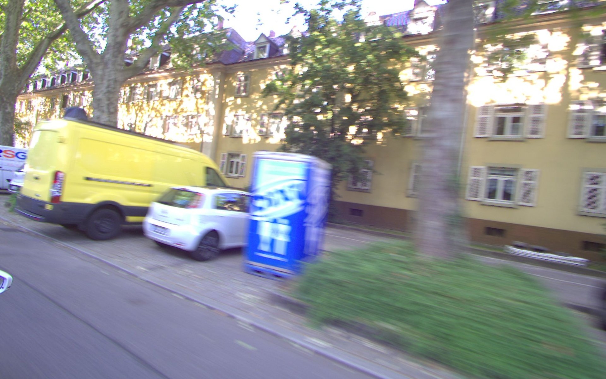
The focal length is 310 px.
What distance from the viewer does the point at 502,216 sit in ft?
47.0

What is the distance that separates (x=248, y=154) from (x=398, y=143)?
1081 centimetres

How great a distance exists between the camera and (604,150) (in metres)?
12.7

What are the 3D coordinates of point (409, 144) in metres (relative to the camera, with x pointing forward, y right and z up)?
(16.72, 5.63, 2.75)

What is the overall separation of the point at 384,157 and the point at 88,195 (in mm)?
14200

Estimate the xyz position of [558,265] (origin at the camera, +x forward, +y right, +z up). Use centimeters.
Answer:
(1020, 831, -211)

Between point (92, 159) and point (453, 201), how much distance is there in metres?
7.19

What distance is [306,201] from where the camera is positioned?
18.3 feet

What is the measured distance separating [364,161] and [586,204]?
964cm

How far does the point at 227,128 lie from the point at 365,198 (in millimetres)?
12251

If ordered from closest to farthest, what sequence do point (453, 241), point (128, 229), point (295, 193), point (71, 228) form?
1. point (453, 241)
2. point (295, 193)
3. point (71, 228)
4. point (128, 229)

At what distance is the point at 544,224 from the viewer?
13.5 m

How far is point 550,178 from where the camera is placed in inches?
531

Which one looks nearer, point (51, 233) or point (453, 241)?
point (453, 241)

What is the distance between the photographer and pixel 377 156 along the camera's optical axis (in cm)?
1759

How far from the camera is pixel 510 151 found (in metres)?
14.3

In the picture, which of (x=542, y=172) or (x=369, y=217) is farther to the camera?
(x=369, y=217)

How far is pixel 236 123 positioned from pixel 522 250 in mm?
19591

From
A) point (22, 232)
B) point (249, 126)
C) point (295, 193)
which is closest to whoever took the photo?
point (295, 193)

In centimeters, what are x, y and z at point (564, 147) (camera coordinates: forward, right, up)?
(1333, 1111, 210)

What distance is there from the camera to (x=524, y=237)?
45.3 ft

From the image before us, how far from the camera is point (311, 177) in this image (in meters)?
5.61

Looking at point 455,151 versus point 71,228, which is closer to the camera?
point 455,151
